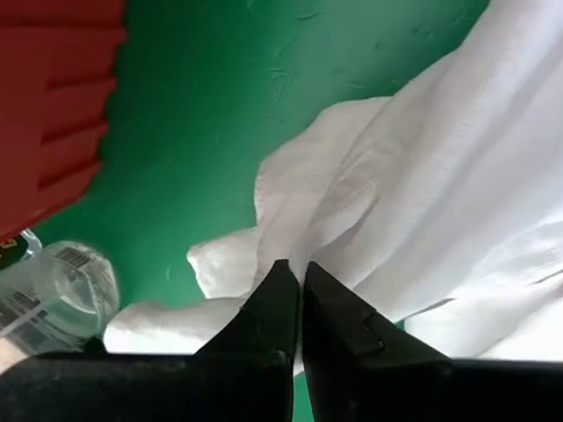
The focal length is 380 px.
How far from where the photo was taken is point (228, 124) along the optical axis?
233 mm

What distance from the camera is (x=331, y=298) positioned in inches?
3.18

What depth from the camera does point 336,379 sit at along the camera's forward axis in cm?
6.8

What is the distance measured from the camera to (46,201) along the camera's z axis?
239 millimetres

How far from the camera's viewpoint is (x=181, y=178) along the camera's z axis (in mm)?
258

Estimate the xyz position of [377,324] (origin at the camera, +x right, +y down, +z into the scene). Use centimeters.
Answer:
(1.7, 2.0, 7.0)

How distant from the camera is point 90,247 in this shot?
0.306m

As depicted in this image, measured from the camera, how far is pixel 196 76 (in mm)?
228

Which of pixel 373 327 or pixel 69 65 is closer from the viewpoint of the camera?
pixel 373 327

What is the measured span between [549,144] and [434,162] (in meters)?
0.046

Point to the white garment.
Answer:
(264, 252)

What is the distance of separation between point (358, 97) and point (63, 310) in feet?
0.857

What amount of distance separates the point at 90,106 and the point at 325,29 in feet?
0.496

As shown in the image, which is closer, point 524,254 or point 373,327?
point 373,327

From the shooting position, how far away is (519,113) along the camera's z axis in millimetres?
142

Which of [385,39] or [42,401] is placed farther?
[385,39]

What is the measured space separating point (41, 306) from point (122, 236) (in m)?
0.078

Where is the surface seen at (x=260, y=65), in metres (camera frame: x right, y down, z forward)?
(-0.012, -0.082, 0.215)
